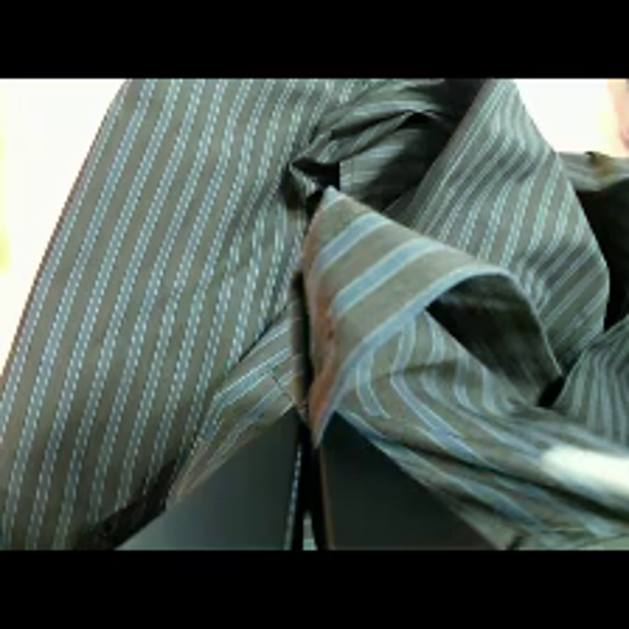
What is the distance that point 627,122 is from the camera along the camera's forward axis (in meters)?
0.462

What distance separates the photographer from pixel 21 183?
0.271m

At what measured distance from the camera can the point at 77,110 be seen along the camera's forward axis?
11.00 inches

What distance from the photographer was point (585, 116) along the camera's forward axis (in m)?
0.443

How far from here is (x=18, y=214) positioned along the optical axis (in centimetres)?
27.0

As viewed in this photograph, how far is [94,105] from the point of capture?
28.2 cm
